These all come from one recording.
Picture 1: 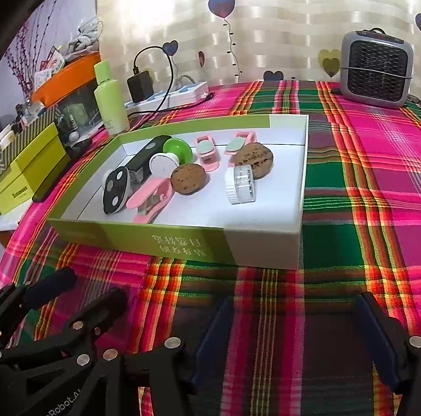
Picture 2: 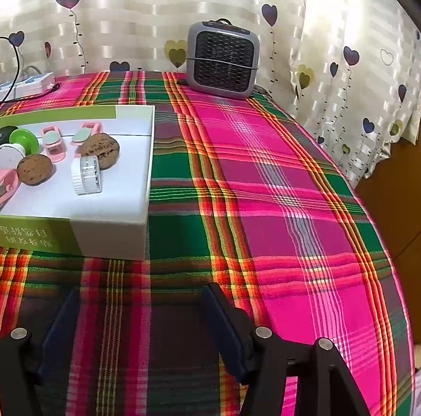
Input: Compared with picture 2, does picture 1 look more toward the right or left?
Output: left
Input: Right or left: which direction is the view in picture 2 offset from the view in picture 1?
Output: right
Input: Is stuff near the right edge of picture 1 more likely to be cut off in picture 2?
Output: no
